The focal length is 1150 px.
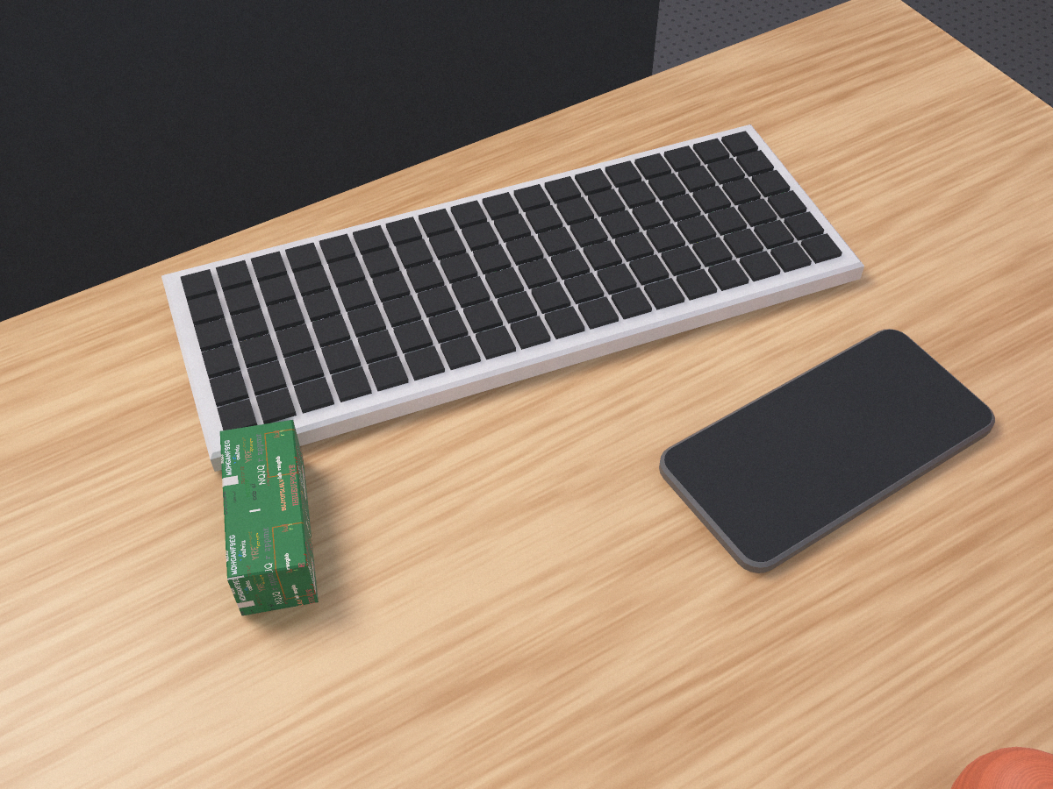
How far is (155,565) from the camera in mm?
521

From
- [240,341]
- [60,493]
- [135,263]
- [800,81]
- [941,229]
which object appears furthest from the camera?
[135,263]

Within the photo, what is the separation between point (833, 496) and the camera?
0.536 meters

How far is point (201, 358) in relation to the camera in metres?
0.580

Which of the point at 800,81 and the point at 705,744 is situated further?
the point at 800,81

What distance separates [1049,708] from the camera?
48.0 centimetres

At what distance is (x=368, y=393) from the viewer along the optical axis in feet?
1.852

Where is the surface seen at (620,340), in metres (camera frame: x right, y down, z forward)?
(0.049, -0.028, 0.593)

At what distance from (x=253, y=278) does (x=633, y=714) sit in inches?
12.05

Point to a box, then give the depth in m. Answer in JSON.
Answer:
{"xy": [267, 518], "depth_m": 0.497}

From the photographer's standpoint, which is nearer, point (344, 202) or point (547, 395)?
point (547, 395)

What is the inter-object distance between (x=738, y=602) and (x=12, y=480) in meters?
0.346

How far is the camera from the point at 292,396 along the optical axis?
564 mm

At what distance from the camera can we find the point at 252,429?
20.77 inches

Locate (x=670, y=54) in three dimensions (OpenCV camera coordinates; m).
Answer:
(0.276, -0.651, 2.198)

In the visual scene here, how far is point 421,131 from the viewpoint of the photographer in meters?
1.041

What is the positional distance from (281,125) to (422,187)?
1.063 feet

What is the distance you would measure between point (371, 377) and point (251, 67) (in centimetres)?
43.5
